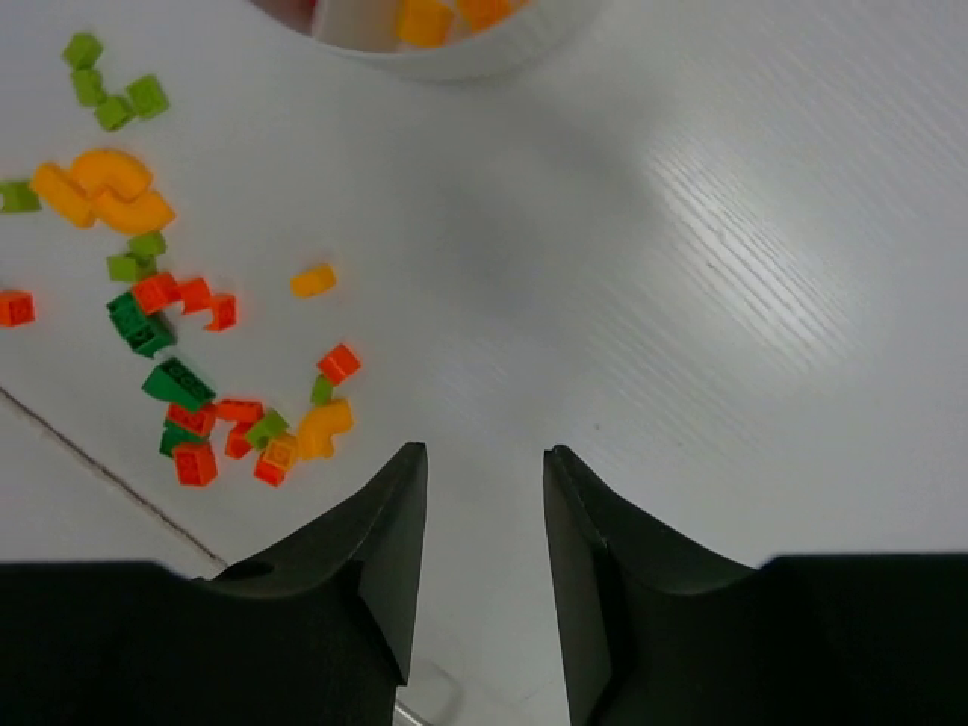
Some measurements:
(1) Is the statement 'the green brick at (85,49) is to the right of the gripper, as the camera sees it' false or true? Format: JSON
Solution: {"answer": "false"}
(2) In a NumPy image array indexed as img[row, col] with row 0 at the top, is the row index of the green brick at (85,49) smaller than that of the curved yellow brick at (142,215)? Format: JSON
Solution: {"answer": "yes"}
(3) If a printed copy of the photo were rotated by 180 degrees twice, where would the curved yellow brick at (142,215) be, right or left? Format: JSON
Solution: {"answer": "left"}
